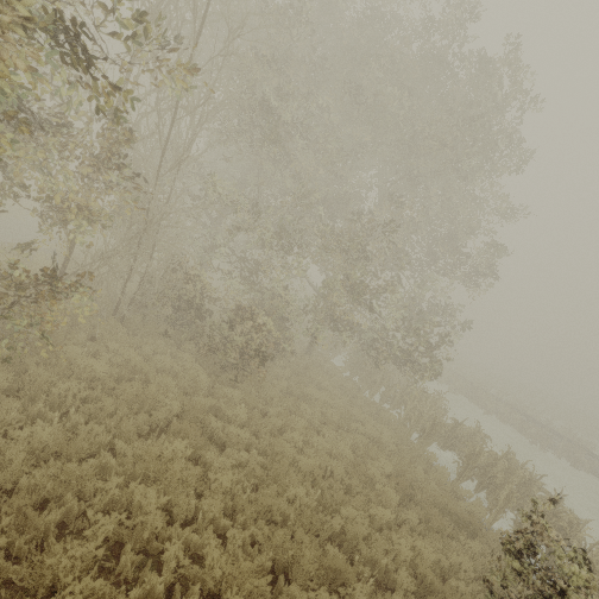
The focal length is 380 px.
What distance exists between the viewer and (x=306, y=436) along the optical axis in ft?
36.0

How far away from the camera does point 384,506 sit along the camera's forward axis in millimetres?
9281

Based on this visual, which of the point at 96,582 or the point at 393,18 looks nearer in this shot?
the point at 96,582

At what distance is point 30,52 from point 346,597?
800 centimetres

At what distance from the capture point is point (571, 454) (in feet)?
88.6

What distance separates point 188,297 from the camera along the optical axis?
1276 centimetres

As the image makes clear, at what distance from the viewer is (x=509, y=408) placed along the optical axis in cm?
2875

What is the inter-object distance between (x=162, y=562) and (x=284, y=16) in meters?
13.7

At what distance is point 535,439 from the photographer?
26.7 metres

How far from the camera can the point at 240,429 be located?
9.74 meters

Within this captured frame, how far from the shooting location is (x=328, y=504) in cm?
832

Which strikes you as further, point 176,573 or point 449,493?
point 449,493

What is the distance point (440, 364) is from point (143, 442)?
1219cm

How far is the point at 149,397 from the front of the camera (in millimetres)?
8531

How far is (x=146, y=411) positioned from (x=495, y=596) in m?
7.22

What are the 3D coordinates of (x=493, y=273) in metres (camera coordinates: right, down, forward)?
(9.02, -1.20, 17.90)

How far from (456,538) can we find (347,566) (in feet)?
15.8

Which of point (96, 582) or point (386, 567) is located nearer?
point (96, 582)

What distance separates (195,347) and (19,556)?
8.05 m

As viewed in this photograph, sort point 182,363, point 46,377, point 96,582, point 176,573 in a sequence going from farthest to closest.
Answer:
1. point 182,363
2. point 46,377
3. point 176,573
4. point 96,582

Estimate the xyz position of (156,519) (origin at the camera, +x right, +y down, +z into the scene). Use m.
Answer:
(-2.08, 3.18, 5.52)

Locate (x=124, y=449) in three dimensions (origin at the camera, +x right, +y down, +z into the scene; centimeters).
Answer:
(-320, 273, 691)

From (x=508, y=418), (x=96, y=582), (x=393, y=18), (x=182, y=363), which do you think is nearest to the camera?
(x=96, y=582)
